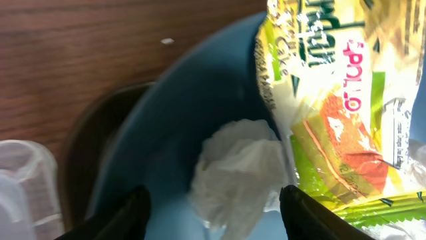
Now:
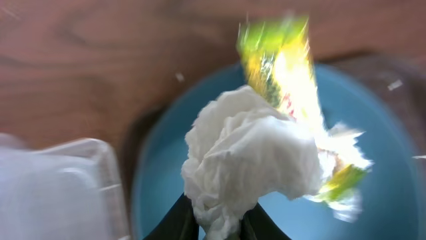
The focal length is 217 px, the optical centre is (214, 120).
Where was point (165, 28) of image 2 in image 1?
out of view
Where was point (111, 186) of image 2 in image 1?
[52, 217]
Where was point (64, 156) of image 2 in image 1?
out of view
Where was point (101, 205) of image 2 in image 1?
out of view
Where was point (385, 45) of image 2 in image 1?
out of view
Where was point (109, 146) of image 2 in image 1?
[50, 151]
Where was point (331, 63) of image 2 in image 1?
hidden
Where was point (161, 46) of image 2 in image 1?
out of view
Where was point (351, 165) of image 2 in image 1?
out of view
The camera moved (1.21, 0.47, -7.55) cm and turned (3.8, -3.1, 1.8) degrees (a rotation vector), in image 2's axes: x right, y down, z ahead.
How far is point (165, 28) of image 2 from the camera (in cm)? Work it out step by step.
Same point in image 1: out of view, so can't triangulate
Depth by eye ≈ 22.6 cm
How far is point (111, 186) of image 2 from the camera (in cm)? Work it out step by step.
Same point in image 1: (52, 217)
Lens distortion: small
With the camera's turn undone = (52, 217) rotated by (-3.8, 3.1, -1.8) degrees = (68, 236)
Shift in y = 236 - 186 = 50 px
Pixels from centre = 236 - 120 = 116 px
Depth = (focal length × move down - pixels from centre × move ahead) / shift = (217 × 0.47 - 116 × (-7.55)) / 50 = (101.99 - (-875.8)) / 50 = 977.79 / 50 = 19.6 cm
